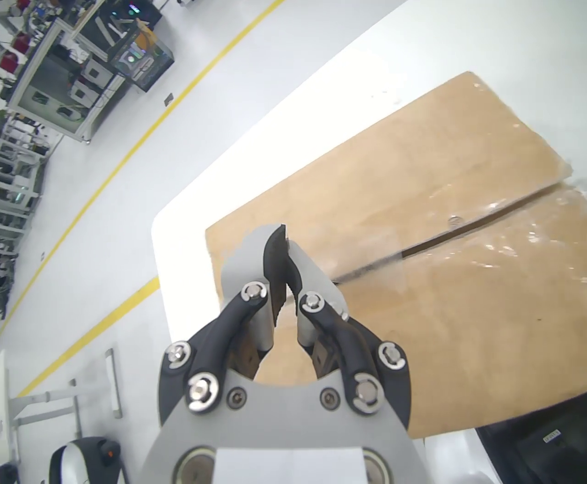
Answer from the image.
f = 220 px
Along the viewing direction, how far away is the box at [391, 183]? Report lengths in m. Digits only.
0.182
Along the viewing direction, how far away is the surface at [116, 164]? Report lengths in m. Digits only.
2.111
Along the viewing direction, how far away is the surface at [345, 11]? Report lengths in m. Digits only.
1.250
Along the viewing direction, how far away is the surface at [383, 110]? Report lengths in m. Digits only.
0.371
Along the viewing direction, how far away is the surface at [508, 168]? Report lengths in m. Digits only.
0.144
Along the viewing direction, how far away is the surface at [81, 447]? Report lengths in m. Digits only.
1.155
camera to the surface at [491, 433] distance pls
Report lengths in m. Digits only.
0.415
